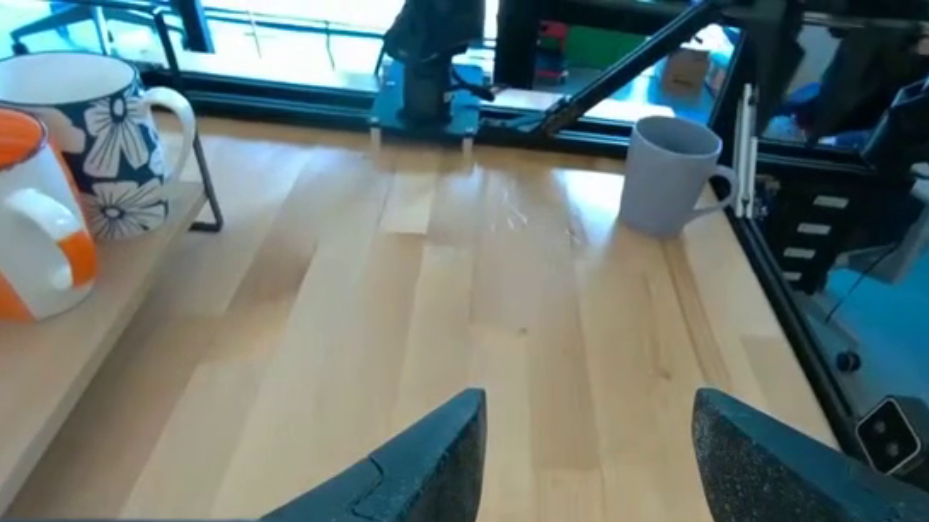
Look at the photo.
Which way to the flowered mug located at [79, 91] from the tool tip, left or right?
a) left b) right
a
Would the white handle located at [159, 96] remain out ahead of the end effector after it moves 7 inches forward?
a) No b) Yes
b
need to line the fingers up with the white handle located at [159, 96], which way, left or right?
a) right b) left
b
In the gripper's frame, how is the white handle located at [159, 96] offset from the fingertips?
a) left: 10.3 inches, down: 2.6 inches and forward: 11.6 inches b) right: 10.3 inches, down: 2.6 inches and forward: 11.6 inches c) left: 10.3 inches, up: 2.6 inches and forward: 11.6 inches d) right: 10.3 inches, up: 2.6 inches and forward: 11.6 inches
c
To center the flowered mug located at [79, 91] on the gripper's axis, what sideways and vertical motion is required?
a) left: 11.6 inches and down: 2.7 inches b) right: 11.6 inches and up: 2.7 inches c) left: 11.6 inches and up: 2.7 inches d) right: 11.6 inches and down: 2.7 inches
c
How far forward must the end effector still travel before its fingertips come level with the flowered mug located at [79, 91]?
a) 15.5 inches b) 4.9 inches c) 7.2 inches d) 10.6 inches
d
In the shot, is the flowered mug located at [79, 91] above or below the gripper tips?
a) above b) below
a
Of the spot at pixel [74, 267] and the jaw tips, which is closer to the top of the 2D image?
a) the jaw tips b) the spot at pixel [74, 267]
b
